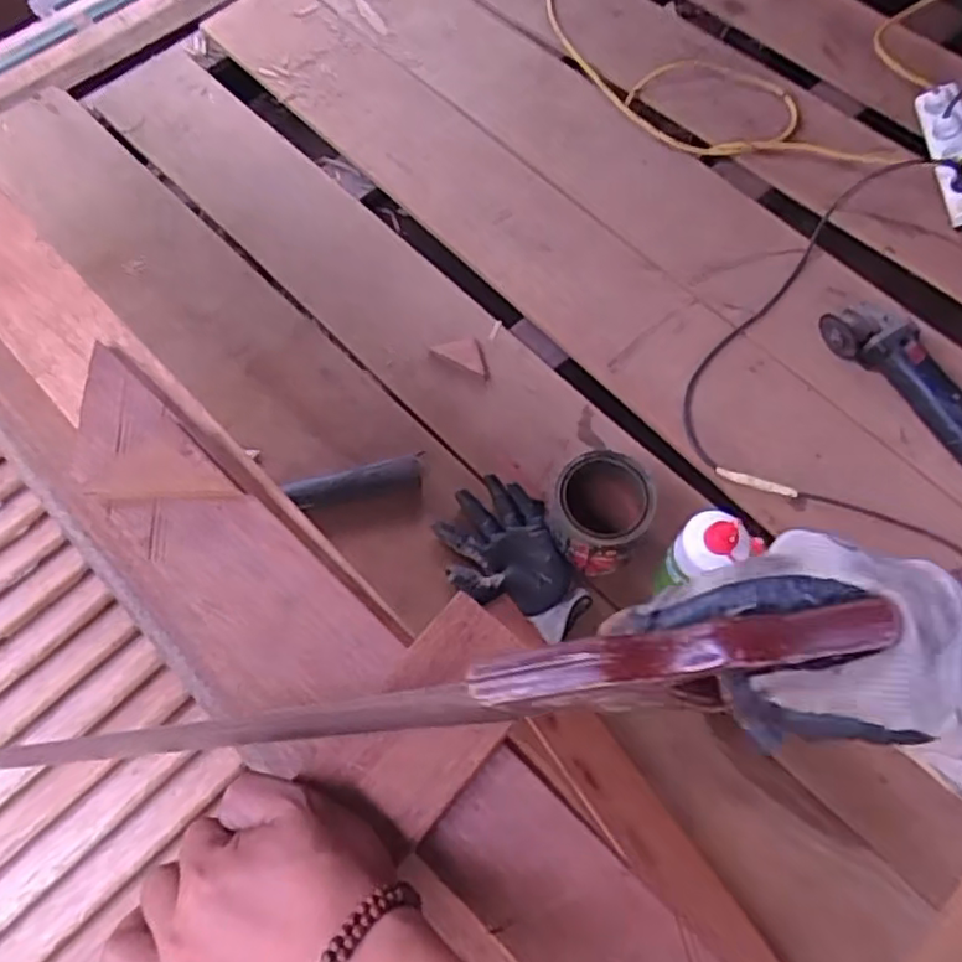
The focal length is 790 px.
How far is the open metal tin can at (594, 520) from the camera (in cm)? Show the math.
Endpoints: (600, 449), (600, 575)
Physical size ≈ 14.6 cm
Size in the image = 575 − 449 = 126 px
Distance from the camera = focal length × physical size ÷ size in the image = 790 × 14.6 ÷ 126 = 91.5 cm
